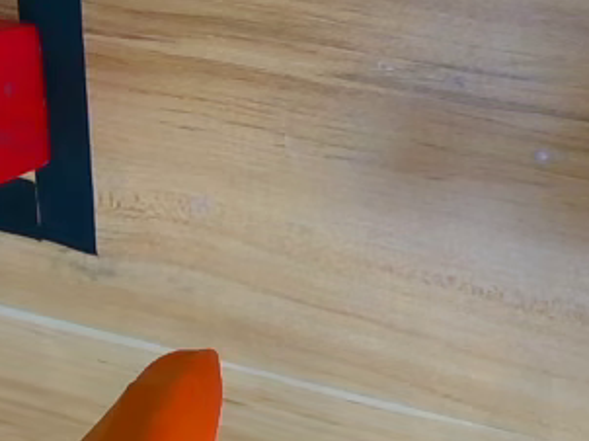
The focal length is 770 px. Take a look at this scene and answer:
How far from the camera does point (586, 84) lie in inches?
7.21

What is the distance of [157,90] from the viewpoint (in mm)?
228

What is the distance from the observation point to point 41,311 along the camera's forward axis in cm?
27.2

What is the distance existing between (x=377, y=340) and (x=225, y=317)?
0.164 ft

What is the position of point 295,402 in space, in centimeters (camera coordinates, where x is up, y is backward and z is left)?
(-5.9, -24.7, 0.0)

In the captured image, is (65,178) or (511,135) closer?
(511,135)

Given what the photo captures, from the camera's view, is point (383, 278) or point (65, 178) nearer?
point (383, 278)

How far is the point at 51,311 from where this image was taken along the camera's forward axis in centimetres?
27.1

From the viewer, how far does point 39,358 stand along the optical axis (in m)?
0.280

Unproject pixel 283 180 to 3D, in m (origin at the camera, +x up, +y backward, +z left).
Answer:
(0.011, -0.222, 0.002)

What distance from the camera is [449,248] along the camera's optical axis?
210 mm

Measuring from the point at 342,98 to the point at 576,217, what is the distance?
2.71 inches

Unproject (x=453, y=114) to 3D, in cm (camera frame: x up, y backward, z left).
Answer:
(2.7, -19.8, -4.1)

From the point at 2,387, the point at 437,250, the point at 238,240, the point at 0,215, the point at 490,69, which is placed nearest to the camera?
the point at 490,69

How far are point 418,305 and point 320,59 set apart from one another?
0.072 m

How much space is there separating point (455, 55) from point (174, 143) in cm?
8.5

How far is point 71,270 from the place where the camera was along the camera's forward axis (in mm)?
261

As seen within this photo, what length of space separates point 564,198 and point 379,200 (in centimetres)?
5.0

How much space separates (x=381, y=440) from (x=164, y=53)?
0.131 m

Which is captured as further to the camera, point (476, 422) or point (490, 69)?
point (476, 422)

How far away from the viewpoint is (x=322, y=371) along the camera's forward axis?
0.239 m

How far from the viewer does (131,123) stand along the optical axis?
23.4cm

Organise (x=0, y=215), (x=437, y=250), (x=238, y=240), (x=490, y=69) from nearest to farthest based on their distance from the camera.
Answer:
1. (x=490, y=69)
2. (x=437, y=250)
3. (x=238, y=240)
4. (x=0, y=215)
